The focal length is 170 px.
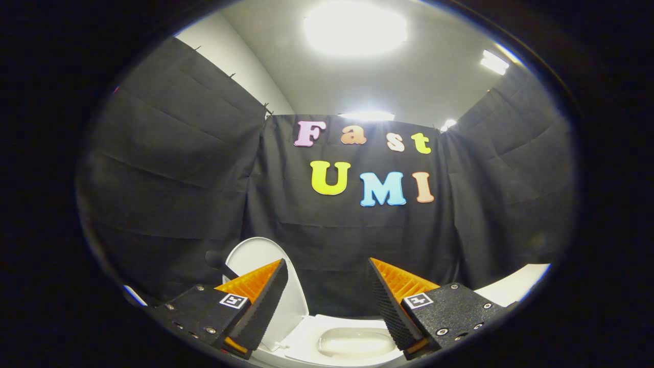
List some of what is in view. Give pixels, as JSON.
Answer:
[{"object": "booth wall", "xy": [179, 178]}, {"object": "toilet bowl", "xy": [352, 340]}, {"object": "toilet lid", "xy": [255, 255]}]

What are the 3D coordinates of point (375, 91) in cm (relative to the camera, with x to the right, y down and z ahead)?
(81.9, -220.4, 261.6)

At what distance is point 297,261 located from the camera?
1.070 m

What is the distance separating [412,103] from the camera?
262.9 cm

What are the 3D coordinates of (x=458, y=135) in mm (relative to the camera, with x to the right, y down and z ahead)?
(1256, -635, 1245)

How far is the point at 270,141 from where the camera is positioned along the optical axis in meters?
1.383

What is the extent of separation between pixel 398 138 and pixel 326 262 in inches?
56.17

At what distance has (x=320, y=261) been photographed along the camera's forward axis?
3.548ft

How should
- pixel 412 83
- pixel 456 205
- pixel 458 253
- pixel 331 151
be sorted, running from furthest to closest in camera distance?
1. pixel 412 83
2. pixel 331 151
3. pixel 456 205
4. pixel 458 253

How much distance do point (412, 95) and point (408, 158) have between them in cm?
218.2

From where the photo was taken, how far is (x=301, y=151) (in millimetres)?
1416

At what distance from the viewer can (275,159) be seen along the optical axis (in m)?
1.317

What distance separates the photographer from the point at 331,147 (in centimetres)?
144.9

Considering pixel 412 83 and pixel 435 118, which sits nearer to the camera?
pixel 412 83

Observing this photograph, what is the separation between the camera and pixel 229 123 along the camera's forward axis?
1.000 m

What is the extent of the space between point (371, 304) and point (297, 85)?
13.309 feet

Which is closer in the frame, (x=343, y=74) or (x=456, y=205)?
(x=456, y=205)

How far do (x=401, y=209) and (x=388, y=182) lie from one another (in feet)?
0.888
